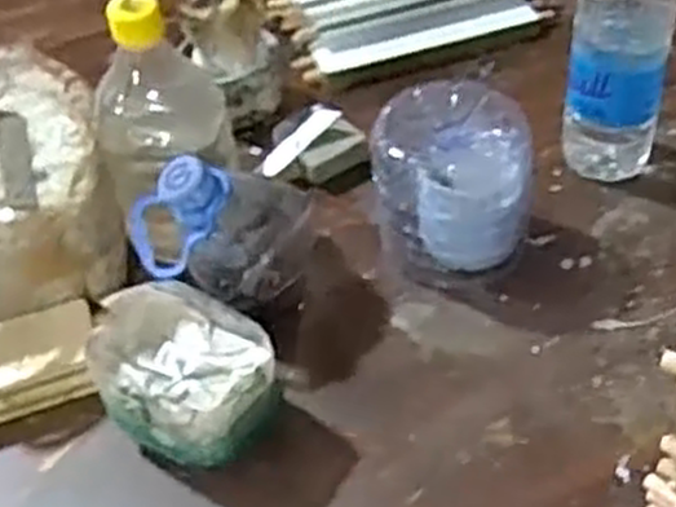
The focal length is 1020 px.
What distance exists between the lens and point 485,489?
0.577 meters

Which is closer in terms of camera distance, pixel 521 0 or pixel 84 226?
pixel 84 226

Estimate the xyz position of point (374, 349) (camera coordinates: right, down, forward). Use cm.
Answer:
(2.4, 6.2, 65.6)

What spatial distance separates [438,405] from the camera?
2.050 ft

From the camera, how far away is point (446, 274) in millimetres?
698

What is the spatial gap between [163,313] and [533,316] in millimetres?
235

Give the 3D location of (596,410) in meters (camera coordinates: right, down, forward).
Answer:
(0.156, 0.094, 0.599)

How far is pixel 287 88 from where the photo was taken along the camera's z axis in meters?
0.862

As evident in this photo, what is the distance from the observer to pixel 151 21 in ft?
2.103

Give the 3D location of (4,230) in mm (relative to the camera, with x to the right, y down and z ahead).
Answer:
(-196, -11, 638)

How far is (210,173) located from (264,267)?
6.5 centimetres

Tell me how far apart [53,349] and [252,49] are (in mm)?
287

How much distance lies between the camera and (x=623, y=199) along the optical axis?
732 millimetres

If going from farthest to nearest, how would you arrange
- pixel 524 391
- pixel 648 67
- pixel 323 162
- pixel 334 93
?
pixel 334 93
pixel 323 162
pixel 648 67
pixel 524 391

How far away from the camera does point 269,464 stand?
0.613 meters

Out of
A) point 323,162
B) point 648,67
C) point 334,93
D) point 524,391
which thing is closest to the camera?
point 524,391

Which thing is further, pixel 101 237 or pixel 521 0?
pixel 521 0

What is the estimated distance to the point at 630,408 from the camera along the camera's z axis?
59.5cm

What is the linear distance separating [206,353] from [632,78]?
0.341 m

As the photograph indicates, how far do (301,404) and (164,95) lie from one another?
0.700 feet

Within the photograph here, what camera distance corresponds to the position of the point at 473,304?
67.5cm

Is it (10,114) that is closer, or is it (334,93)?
(10,114)

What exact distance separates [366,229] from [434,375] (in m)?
0.143
